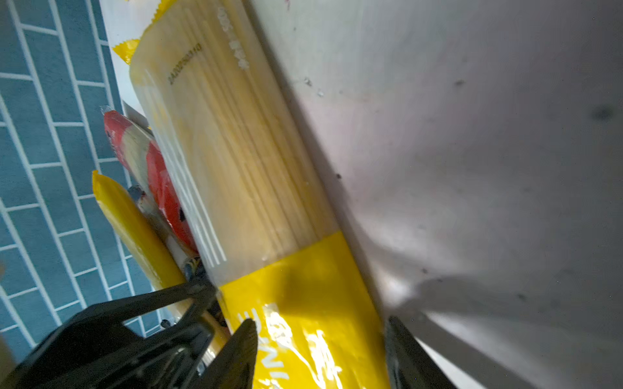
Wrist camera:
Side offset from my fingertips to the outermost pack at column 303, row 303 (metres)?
left 0.005 m
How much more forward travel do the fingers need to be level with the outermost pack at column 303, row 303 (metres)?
0.006 m
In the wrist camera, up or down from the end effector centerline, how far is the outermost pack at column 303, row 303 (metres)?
up 0.008 m
